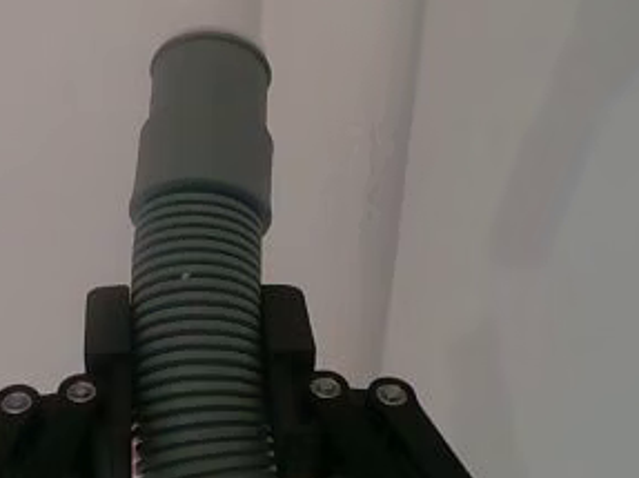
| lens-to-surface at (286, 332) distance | 15.1 cm |
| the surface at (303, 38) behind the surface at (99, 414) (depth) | 29.8 cm |
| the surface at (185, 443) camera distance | 14.1 cm |
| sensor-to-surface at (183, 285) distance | 15.1 cm |
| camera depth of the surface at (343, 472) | 13.2 cm |
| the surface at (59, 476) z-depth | 12.1 cm |
